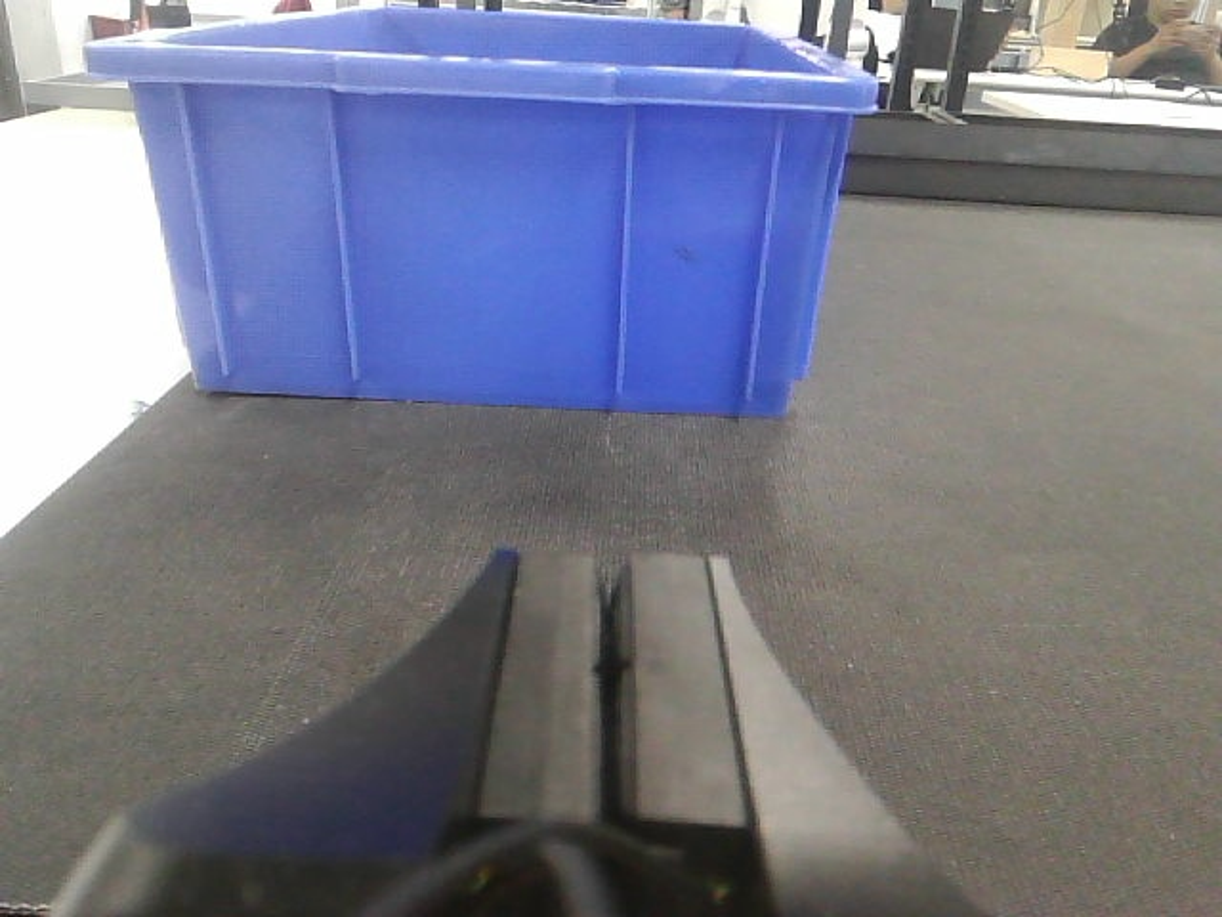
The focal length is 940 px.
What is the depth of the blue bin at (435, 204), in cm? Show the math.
True size ≈ 32.0 cm
Edge pixels: (152, 191), (833, 223)
Size in pixels = √((833 − 152)² + (223 − 191)²) = 682 px
Depth = focal length × true size ÷ size in pixels = 940 × 32.0 ÷ 682 = 44.1 cm
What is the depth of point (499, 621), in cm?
10.2
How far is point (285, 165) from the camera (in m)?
0.431
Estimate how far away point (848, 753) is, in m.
0.279
